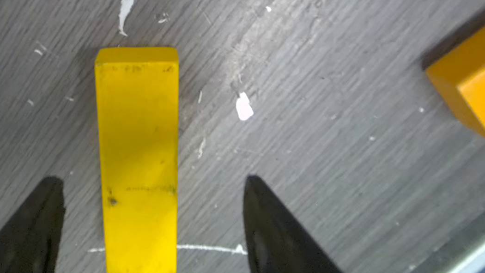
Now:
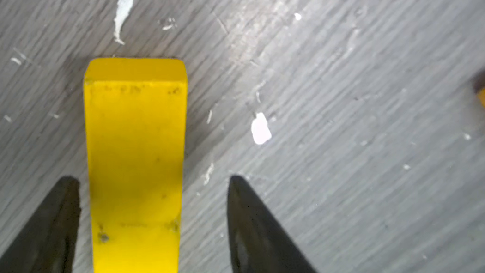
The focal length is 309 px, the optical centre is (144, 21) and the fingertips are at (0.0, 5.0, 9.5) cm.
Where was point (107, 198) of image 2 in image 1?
[115, 166]
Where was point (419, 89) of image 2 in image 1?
[375, 68]
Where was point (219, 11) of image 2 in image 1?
[204, 6]
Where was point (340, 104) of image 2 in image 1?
[309, 83]
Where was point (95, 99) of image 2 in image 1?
[104, 77]
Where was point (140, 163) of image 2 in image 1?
[142, 133]
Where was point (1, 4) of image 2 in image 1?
[27, 5]
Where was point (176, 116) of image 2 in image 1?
[170, 91]
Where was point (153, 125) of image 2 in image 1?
[152, 99]
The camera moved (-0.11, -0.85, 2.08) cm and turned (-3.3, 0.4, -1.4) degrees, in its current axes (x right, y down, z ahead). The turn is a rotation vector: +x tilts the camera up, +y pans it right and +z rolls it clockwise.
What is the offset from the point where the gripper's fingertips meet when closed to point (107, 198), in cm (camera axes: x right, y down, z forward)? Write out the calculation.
Match in image 1: (115, 166)
Lens distortion: small
Corrected for the turn = (115, 166) rotated by (3.3, -0.4, 1.4) degrees = (110, 144)
Parallax in y = 144 - 198 = -54 px
Pixels from centre = 144 - 21 = 123 px
Depth = (focal length * move down - pixels from centre * move ahead) / parallax = (309 * (-0.85) - 123 * 2.08) / (-54) = (-262.65 - 255.84) / (-54) = -518.49 / (-54) = 9.6 cm
Right of the camera: about -1.2 cm
Down from the camera: about 5.2 cm
From the fingertips = (right, down, depth) - fingertips = (-1.2, 5.2, 9.6) - (0.0, 5.0, 9.5) = (-1.2, 0.2, 0.1) cm
Between the fingers? yes
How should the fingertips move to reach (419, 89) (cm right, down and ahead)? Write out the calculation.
Match in image 1: (375, 68)
Lens distortion: small
Corrected for the turn = (375, 68) rotated by (3.3, -0.4, 1.4) degrees = (369, 55)
Parallax in x = 369 - 419 = -50 px
Pixels from centre = 369 - 144 = 225 px
Depth = (focal length * move right - pixels from centre * move ahead) / parallax = (309 * (-0.11) - 225 * 2.08) / (-50) = (-33.99 - 468) / (-50) = -501.99 / (-50) = 10.0 cm
Right of the camera = (x - centre x) * depth / focal length = (419 - 144) * 10.0 / 309 = 8.9 cm
Down from the camera = (y - centre y) * depth / focal length = (89 - 21) * 10.0 / 309 = 2.2 cm
From the fingertips = (right, down, depth) - fingertips = (8.9, 2.2, 10.0) - (0.0, 5.0, 9.5) = (8.9, -2.8, 0.5) cm
Between the fingers? no
